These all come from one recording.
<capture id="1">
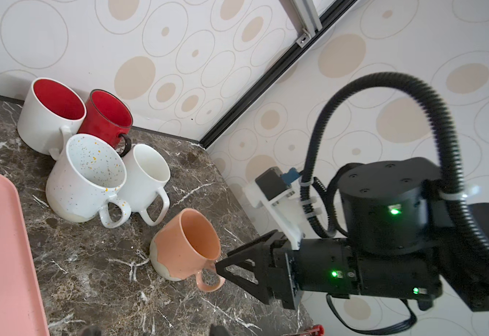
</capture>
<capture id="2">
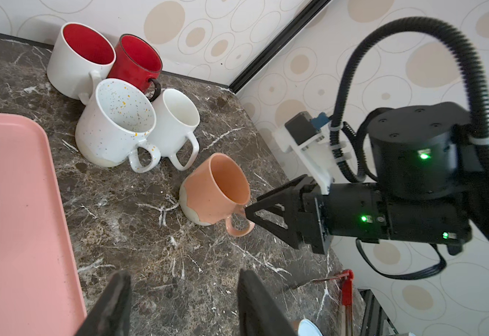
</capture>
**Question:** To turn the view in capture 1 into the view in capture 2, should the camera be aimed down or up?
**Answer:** down

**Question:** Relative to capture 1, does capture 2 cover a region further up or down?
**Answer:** down

